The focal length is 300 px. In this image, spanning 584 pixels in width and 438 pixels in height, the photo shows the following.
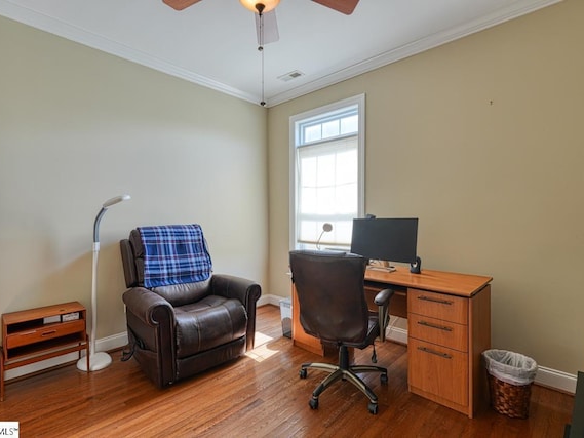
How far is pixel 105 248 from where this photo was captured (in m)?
2.80

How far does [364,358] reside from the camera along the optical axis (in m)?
2.64

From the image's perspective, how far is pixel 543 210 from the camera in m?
2.17

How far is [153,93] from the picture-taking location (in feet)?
10.2

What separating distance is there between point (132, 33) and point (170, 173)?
1.27 m

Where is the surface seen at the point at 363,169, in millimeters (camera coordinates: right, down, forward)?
(755, -516, 3174)

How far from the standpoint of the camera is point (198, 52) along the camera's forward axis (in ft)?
9.69

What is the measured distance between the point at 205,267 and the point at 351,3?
8.13 ft

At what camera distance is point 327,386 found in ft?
6.67

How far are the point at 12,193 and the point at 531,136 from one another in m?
3.90

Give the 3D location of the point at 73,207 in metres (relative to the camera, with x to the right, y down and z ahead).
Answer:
(-1.85, -0.10, 2.61)

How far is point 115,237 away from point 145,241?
15.1 inches

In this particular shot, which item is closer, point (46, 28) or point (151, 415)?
point (151, 415)

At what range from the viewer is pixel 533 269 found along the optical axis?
7.26 ft

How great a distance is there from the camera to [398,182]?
9.62 ft

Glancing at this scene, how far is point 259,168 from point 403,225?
2.26m

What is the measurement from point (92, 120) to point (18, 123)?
50 centimetres

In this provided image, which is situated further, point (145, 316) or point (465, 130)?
point (465, 130)

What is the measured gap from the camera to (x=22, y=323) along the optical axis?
226cm

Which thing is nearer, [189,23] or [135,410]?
[135,410]

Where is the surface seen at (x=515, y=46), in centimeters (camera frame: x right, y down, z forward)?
(170, -131, 228)
